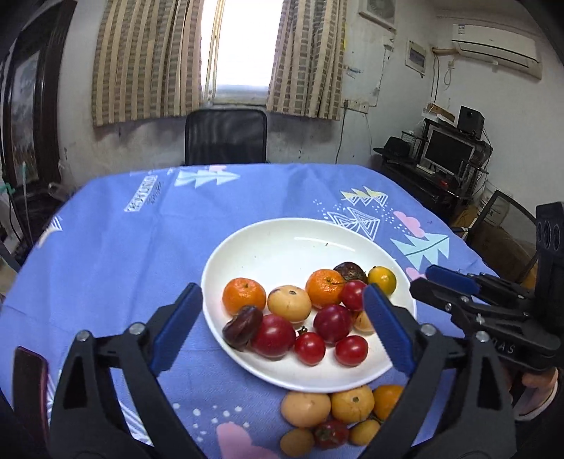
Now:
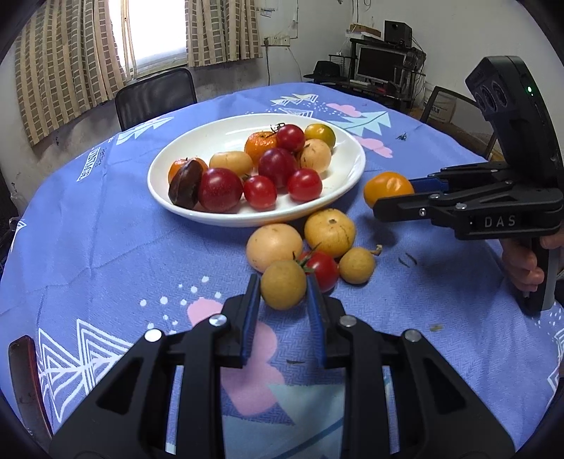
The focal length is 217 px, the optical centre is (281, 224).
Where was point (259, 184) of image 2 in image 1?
[311, 343]
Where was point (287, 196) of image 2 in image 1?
[333, 351]
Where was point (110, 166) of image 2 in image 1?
[162, 216]
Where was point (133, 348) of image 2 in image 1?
on the gripper
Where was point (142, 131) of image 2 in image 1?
[204, 182]
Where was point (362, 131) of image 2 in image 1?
[421, 260]
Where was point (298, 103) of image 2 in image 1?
[367, 203]
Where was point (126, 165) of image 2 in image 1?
[179, 225]
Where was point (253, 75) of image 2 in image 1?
[325, 135]
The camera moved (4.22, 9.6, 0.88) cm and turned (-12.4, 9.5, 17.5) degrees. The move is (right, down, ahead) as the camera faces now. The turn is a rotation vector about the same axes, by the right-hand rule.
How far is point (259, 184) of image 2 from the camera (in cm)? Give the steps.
In image 1: (311, 343)
Lens distortion: too large to triangulate
Estimated depth: about 18.6 cm
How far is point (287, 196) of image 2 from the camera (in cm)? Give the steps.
In image 1: (333, 351)
Lens distortion: too large to triangulate
Estimated depth: about 21.2 cm
